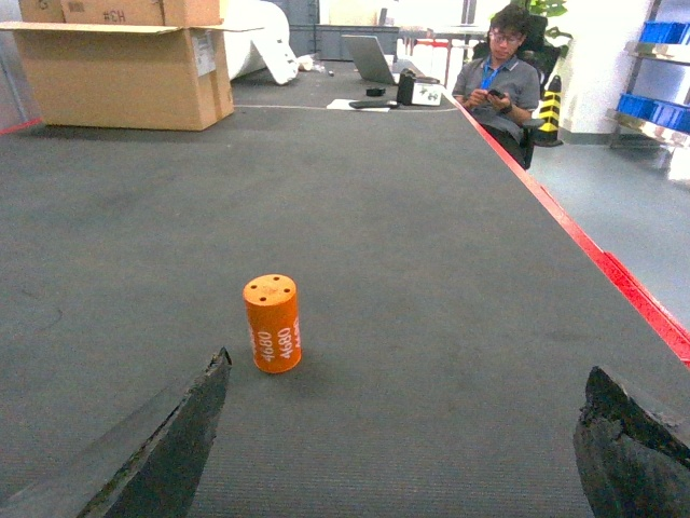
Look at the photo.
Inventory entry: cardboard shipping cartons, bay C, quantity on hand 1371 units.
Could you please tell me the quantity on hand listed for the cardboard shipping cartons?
The listed quantity on hand is 1371 units.

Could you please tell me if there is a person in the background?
Yes, there is.

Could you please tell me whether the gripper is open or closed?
It is open.

What's the depth of pixel x=192, y=469 in this frame? In inches, please.
3.3 inches, roughly.

How far off is pixel x=252, y=418 from whoever took this picture? In inches, please.
Roughly 14.1 inches from the viewpoint.

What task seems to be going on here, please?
The gripper seems to be approaching a small orange cylinder on the table, perhaps to pick it up.

Report the depth value at the spot at x=272, y=324. In inches, please.
14.4 inches, roughly.

How far is pixel x=414, y=172 from where the picture was taken? In inches, please.
It's roughly 36.2 inches from the lens.

